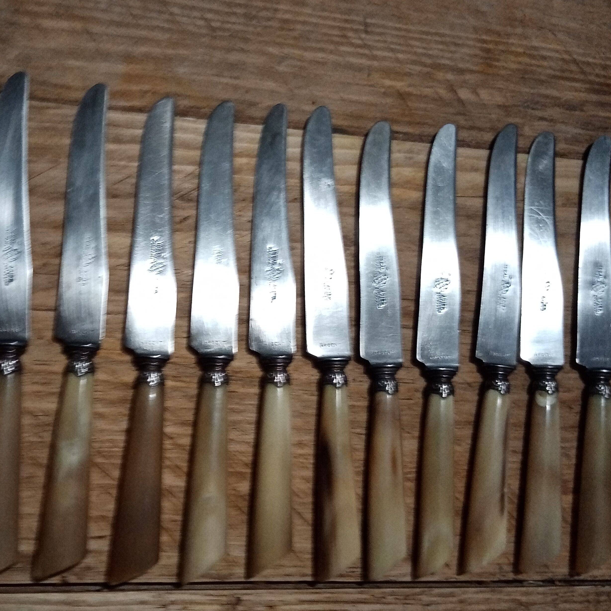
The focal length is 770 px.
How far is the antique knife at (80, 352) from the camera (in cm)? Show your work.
Edges: (101, 85), (58, 573)
Real span across the line of sight ≈ 23.2 cm
Apparent span = √((101 − 58)² + (573 − 85)²) = 490 px
Depth = focal length × real span ÷ apparent span = 770 × 23.2 ÷ 490 = 36.5 cm
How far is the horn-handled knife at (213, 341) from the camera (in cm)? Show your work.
Edges: (225, 103), (199, 577)
Real span across the line of sight ≈ 23.3 cm
Apparent span = √((225 − 199)² + (577 − 103)²) = 475 px
Depth = focal length × real span ÷ apparent span = 770 × 23.3 ÷ 475 = 37.8 cm
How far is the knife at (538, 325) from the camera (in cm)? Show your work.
Edges: (543, 132), (541, 566)
Real span across the line of sight ≈ 23.2 cm
Apparent span = √((543 − 541)² + (566 − 132)²) = 434 px
Depth = focal length × real span ÷ apparent span = 770 × 23.2 ÷ 434 = 41.2 cm
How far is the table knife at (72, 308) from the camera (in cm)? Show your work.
Edges: (99, 84), (56, 574)
Real span across the line of sight ≈ 23.3 cm
Apparent span = √((99 − 56)² + (574 − 84)²) = 492 px
Depth = focal length × real span ÷ apparent span = 770 × 23.3 ÷ 492 = 36.5 cm
